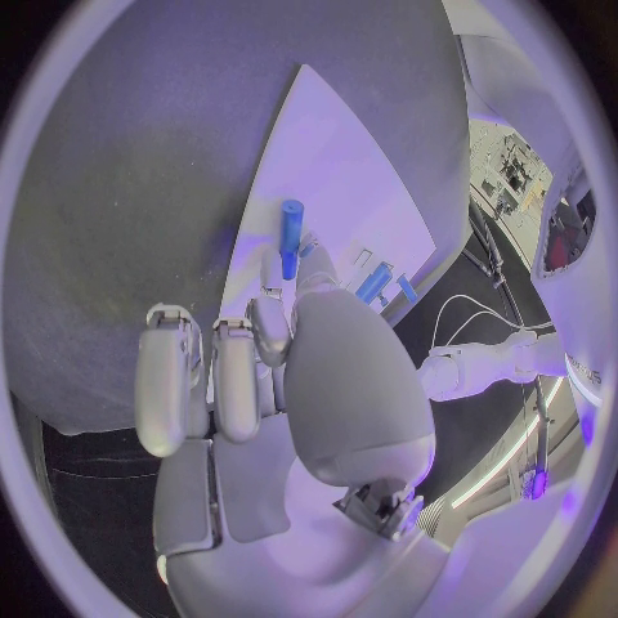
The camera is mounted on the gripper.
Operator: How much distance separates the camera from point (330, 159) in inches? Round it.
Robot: 4 inches.
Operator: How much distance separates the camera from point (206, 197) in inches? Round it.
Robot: 3 inches.
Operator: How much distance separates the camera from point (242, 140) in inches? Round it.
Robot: 3 inches.
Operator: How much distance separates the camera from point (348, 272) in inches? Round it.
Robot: 7 inches.
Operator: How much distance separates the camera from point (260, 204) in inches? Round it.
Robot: 4 inches.
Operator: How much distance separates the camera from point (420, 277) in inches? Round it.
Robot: 16 inches.
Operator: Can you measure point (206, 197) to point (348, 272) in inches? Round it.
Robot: 6 inches.
